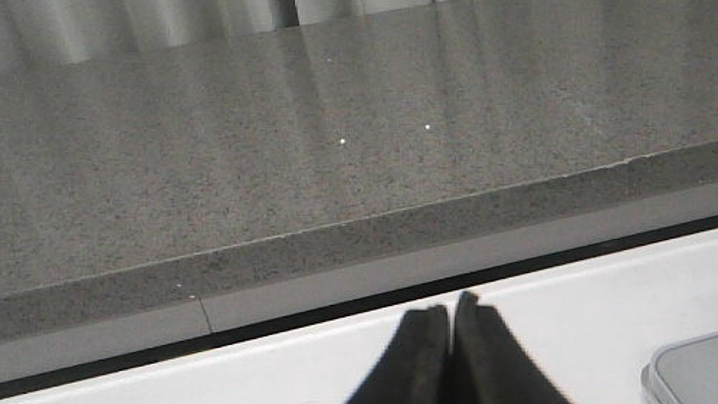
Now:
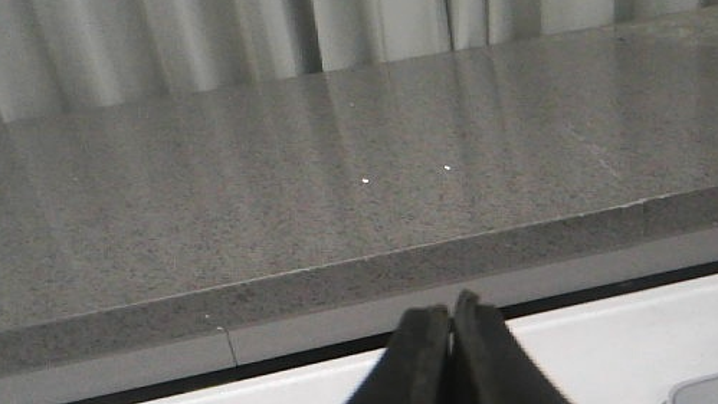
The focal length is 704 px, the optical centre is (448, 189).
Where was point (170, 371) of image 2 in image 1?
[143, 340]
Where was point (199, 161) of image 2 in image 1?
[170, 122]
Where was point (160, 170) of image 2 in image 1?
[130, 131]
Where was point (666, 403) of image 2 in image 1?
[649, 367]
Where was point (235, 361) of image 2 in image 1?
[210, 329]
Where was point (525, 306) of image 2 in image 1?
[506, 269]
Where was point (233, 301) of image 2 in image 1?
[206, 268]
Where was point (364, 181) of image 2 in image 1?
[342, 142]
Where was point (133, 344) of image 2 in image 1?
[102, 314]
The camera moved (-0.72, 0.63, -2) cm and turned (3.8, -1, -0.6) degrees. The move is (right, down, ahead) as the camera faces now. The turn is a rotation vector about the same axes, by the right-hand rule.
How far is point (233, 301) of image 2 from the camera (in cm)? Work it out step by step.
Same point in image 1: (206, 268)
Lens distortion: small
With the camera's turn undone = (206, 268) rotated by (-3.8, 1, 0.6) degrees = (216, 313)
Parallax in x = 216 − 233 = -17 px
Pixels from centre = 216 − 448 = -232 px
Depth = (focal length × move right − pixels from centre × move ahead) / parallax = (704 × (-0.72) − (-232) × (-2)) / (-17) = (-506.88 − 464) / (-17) = -970.88 / (-17) = 57.1 cm
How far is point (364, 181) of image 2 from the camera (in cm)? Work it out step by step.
Same point in image 1: (342, 142)
Lens distortion: small
With the camera's turn undone = (342, 142) rotated by (-3.8, 1, 0.6) degrees = (355, 188)
Parallax in x = 355 − 364 = -9 px, too small to triangulate
Depth by eye ≈ 72.4 cm
